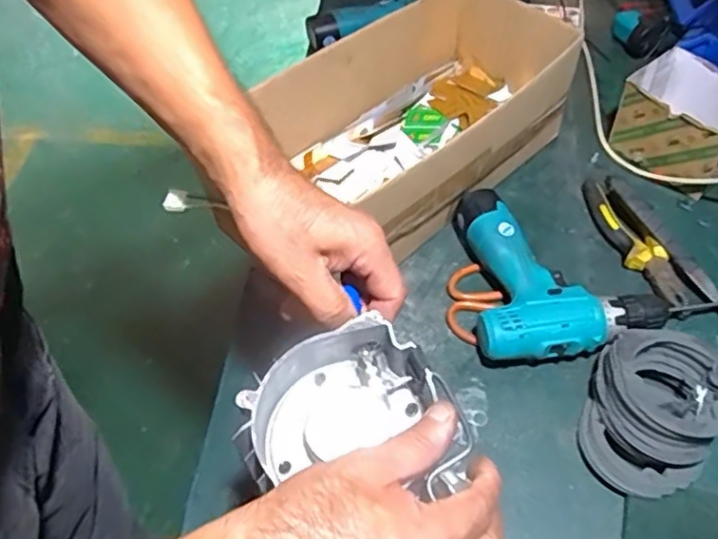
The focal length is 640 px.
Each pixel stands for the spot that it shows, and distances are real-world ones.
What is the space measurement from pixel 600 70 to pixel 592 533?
664mm

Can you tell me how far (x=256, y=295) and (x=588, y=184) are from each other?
0.41 m

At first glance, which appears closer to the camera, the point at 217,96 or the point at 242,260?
the point at 217,96

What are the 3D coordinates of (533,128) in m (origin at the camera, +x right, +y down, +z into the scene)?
(0.206, -0.166, 0.734)

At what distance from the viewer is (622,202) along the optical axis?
0.69 m

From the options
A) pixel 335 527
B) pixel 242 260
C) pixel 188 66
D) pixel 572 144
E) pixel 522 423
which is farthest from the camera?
pixel 242 260

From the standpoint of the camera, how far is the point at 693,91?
0.74 m

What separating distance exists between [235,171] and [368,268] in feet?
0.34

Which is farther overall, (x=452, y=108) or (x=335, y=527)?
(x=452, y=108)

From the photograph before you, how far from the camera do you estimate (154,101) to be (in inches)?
15.67

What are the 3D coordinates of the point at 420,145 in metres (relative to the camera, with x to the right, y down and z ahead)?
(0.076, -0.152, 0.777)

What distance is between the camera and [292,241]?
1.316 feet

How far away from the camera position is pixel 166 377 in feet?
4.51

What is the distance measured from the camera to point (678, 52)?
2.476 ft

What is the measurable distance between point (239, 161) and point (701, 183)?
1.852 feet

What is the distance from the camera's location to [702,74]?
0.74m

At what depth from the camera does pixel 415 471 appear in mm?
334

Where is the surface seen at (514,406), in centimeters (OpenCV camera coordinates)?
(14.7, 12.8, 59.2)

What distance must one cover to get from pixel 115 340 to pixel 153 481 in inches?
12.78

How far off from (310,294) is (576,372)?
1.046 feet

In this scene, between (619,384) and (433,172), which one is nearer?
(619,384)

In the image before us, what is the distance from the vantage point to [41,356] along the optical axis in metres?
0.59

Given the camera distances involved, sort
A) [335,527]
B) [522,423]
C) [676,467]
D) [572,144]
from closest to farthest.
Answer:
[335,527] < [676,467] < [522,423] < [572,144]
